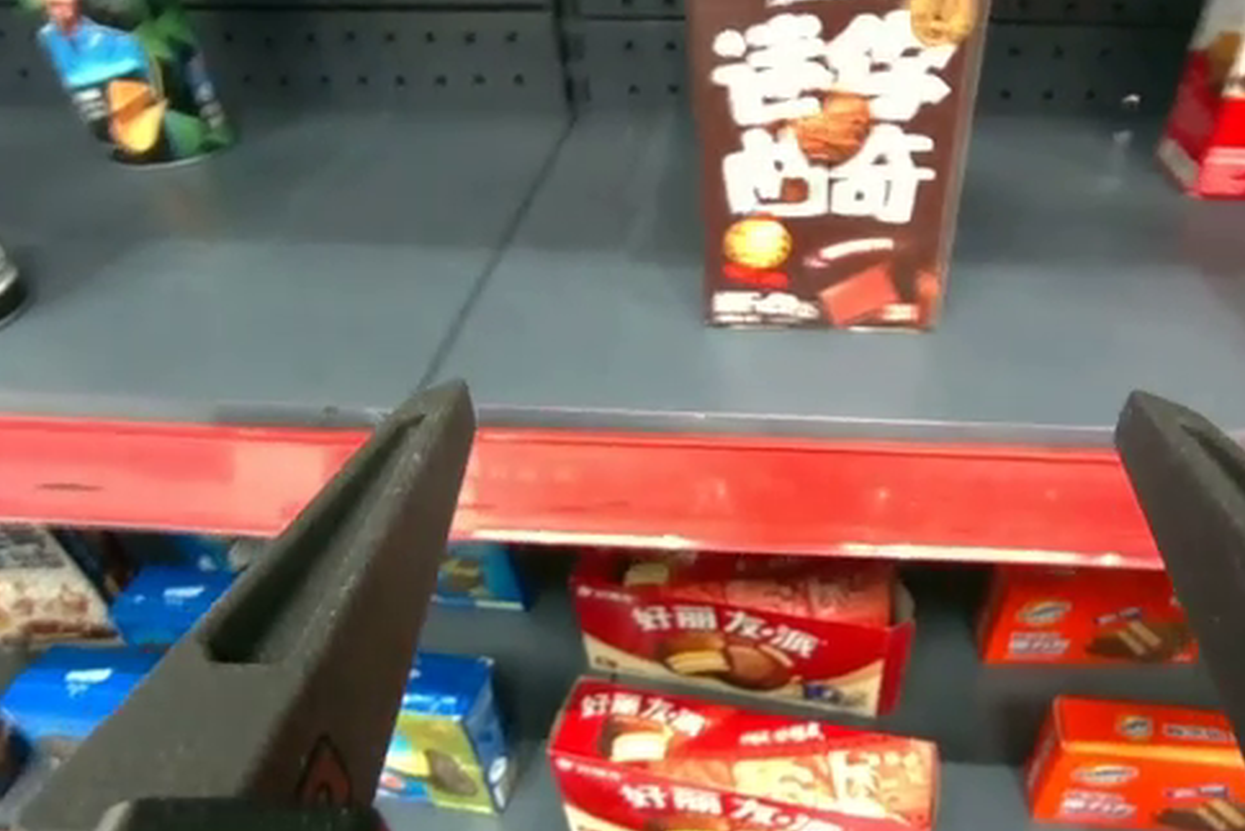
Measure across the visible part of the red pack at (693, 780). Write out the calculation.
Physical span ≈ 23.4 cm
Opposite edges: (551, 754), (930, 826)
Span in the image = √((930 − 551)² + (826 − 754)²) = 386 px
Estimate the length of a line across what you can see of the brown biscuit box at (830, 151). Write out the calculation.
Physical span ≈ 9.0 cm
Opposite edges: (700, 151), (965, 151)
Span in the image = 965 − 700 = 265 px
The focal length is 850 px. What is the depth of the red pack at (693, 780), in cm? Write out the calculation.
Distance from the camera = focal length × physical span ÷ span in the image = 850 × 23.4 ÷ 386 = 51.5 cm
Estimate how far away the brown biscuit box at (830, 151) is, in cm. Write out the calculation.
Distance from the camera = focal length × physical span ÷ span in the image = 850 × 9.0 ÷ 265 = 28.9 cm
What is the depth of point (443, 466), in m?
0.111
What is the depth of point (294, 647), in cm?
7.9
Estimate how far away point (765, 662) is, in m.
0.640
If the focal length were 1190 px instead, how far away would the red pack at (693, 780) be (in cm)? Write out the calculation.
Distance from the camera = focal length × physical span ÷ span in the image = 1190 × 23.4 ÷ 386 = 72.1 cm
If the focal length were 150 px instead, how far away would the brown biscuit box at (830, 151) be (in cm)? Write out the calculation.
Distance from the camera = focal length × physical span ÷ span in the image = 150 × 9.0 ÷ 265 = 5.1 cm
